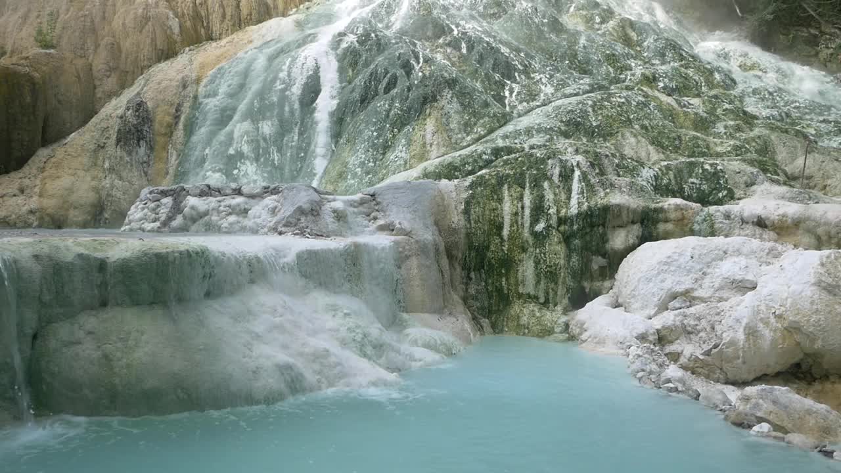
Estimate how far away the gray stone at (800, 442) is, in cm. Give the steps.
Edge pixels: (785, 435), (821, 446)
Actual size ≈ 37.8 cm
Size in the image = sqrt((821 - 785)^2 + (446 - 435)^2) = 38 px
Focal length ≈ 630 px
Depth = focal length * actual size / size in the image = 630 * 37.8 / 38 = 626.7 cm
